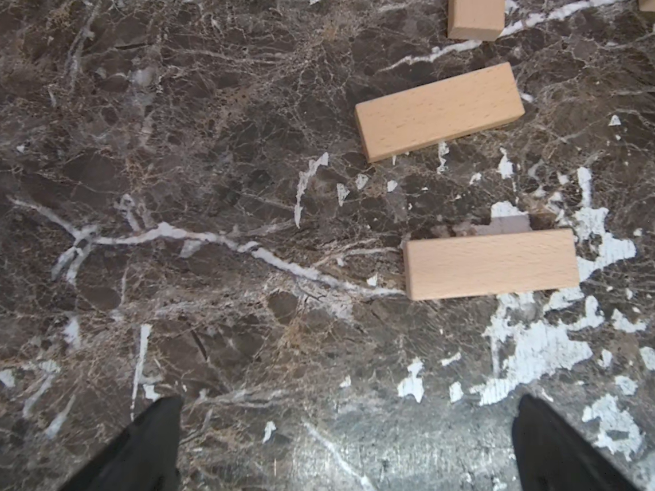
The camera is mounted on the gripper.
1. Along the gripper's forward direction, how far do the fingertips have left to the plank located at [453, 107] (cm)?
I'd say 14.9cm.
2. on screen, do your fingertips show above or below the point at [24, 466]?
The fingertips appear above the point at [24, 466] in the image.
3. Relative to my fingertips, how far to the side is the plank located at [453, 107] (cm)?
For the plank located at [453, 107]: 5.8cm to the right.
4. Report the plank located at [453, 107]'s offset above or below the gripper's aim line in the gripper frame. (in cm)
3.5cm up relative to the gripper axis.
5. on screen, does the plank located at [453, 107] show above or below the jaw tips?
The plank located at [453, 107] appears above the jaw tips in the image.
